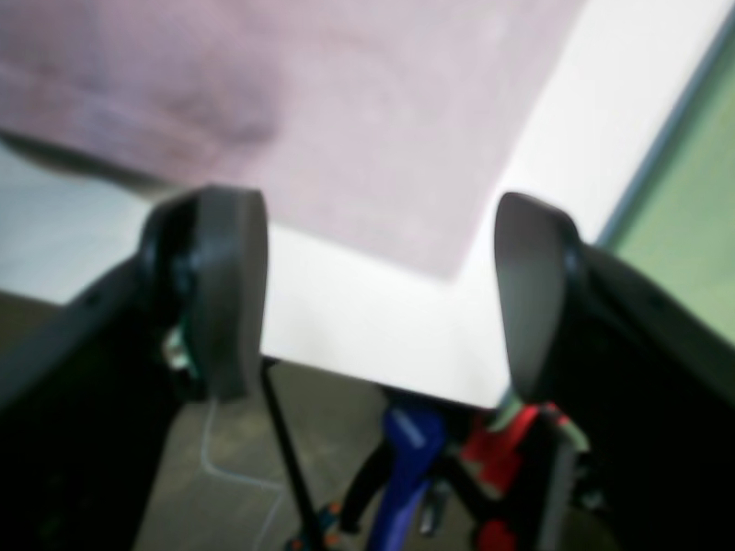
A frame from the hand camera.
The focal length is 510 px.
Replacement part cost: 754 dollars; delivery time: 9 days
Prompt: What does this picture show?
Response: It is a blurry view from a gripper with two dark fingers above a pale pinkish cloth lying on a white tabletop.

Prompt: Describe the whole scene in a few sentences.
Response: Two dark gripper fingers reach in from the left and right over a white surface with a pale pinkish cloth spread on it. Below the edge of the surface there is a brownish-grey floor with cables and a blurry jumble of blue, red and black items. A green area is visible along the right side.

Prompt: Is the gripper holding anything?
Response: No, the gripper is open with nothing between its fingers.

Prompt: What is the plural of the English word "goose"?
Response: Geese

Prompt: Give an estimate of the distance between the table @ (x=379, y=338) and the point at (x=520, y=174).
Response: They're about 0.09 m apart.

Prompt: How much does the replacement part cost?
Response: 754 dollars

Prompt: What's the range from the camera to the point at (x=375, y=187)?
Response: 0.18 m, roughly.

